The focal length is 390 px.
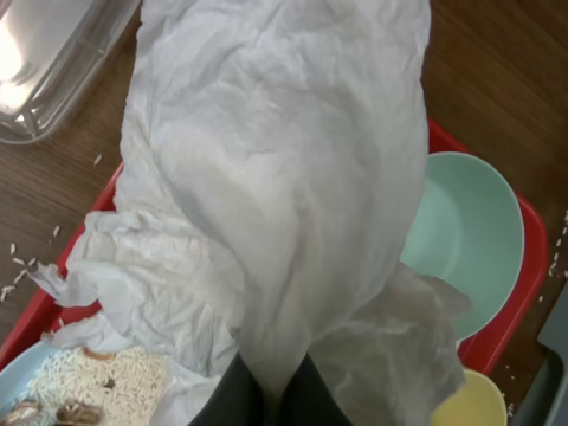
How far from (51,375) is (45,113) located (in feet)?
0.499

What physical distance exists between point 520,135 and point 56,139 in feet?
1.072

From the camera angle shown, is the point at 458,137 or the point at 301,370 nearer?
the point at 301,370

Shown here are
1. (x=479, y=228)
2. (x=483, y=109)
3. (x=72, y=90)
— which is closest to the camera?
(x=72, y=90)

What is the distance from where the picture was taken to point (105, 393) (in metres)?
0.229

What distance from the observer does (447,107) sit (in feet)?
0.925

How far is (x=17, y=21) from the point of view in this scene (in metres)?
0.204

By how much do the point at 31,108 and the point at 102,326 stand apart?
0.129 meters

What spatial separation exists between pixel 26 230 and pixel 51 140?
5.4cm

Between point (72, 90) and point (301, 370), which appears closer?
point (301, 370)

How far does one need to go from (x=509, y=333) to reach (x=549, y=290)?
0.062 meters

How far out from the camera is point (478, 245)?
0.271 meters

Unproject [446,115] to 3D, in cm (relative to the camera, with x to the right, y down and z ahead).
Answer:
(11.9, -7.1, 28.2)

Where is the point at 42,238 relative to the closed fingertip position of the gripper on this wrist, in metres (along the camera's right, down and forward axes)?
(-0.138, -0.019, 0.125)

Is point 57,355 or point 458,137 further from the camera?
point 458,137

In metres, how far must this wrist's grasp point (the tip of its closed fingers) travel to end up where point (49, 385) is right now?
0.197

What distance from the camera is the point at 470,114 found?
11.32 inches

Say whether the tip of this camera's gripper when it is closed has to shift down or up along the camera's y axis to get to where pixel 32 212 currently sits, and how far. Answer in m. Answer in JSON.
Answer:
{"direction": "up", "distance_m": 0.034}

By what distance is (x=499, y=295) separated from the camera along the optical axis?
0.251 m

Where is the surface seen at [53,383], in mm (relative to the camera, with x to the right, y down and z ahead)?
(-136, 101, 221)

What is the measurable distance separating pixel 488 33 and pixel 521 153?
94 millimetres

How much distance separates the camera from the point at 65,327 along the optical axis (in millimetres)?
218

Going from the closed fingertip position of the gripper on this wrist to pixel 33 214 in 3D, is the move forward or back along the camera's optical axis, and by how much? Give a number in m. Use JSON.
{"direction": "forward", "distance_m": 0.122}

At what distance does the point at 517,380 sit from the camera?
32.4 cm

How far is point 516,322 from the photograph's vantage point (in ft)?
0.978

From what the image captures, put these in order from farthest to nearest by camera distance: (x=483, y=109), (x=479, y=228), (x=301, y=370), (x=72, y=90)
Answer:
(x=483, y=109) → (x=479, y=228) → (x=72, y=90) → (x=301, y=370)

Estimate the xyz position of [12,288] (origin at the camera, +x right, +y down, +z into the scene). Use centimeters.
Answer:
(-15.8, 4.4, 21.8)
